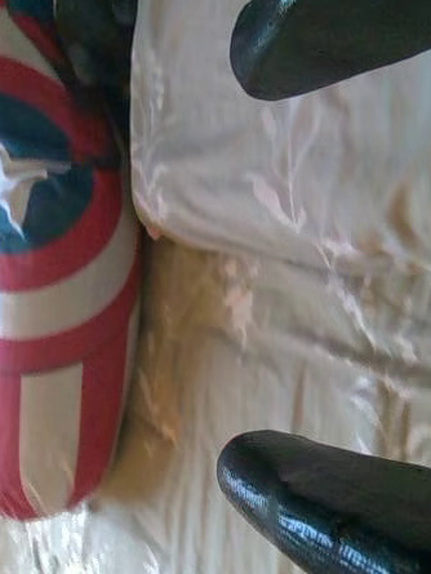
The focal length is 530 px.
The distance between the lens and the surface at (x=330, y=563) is 6 centimetres.
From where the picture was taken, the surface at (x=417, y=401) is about 42 centimetres away.
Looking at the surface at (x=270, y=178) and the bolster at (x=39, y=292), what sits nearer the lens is the surface at (x=270, y=178).
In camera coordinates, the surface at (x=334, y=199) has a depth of 39 centimetres.
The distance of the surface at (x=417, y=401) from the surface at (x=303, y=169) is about 21 centimetres.
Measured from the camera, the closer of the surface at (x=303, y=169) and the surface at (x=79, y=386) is the surface at (x=303, y=169).
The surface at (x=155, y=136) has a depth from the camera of 59 centimetres.
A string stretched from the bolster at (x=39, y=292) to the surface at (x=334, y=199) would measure 40 centimetres.
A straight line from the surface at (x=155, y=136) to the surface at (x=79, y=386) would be 32 centimetres long.
